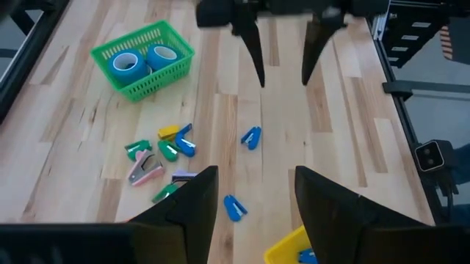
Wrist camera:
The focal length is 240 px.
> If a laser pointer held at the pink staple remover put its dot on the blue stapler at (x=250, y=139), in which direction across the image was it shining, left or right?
Right.
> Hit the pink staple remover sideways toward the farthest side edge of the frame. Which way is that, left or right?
Right.
